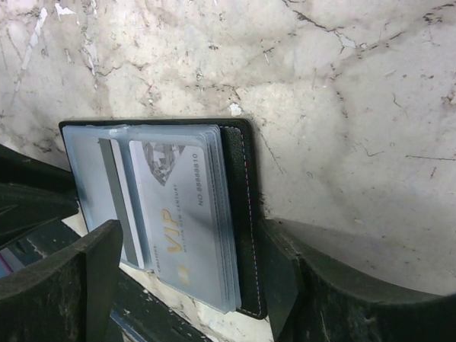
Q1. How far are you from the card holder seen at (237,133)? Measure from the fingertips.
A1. 4.6cm

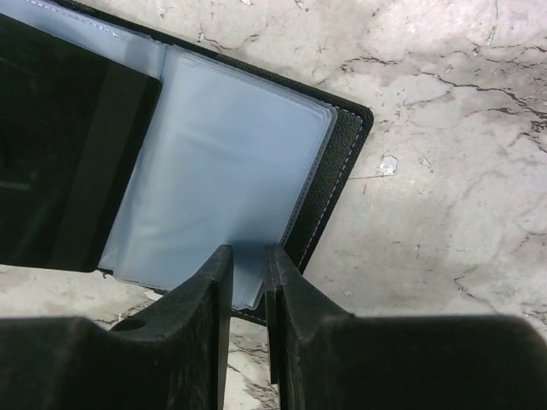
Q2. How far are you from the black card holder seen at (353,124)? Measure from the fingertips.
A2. 6.3cm

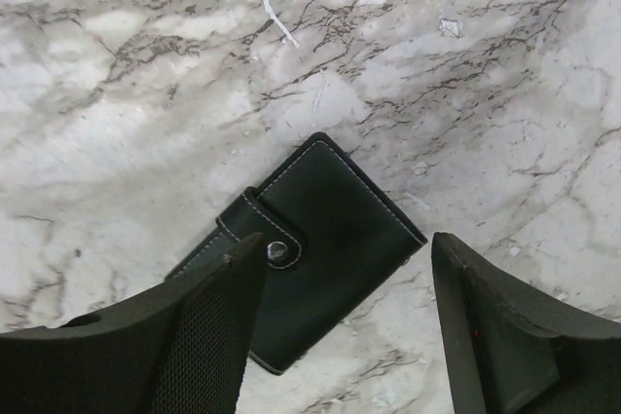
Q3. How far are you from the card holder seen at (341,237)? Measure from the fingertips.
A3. 4.9cm

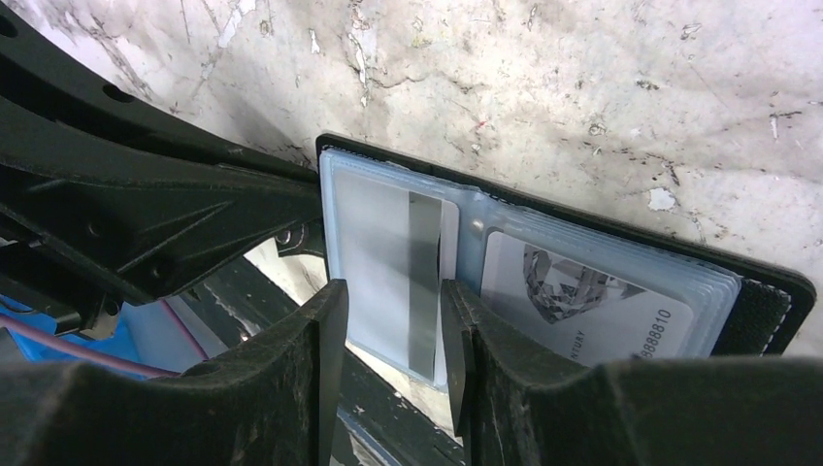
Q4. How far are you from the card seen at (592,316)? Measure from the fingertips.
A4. 6.6cm

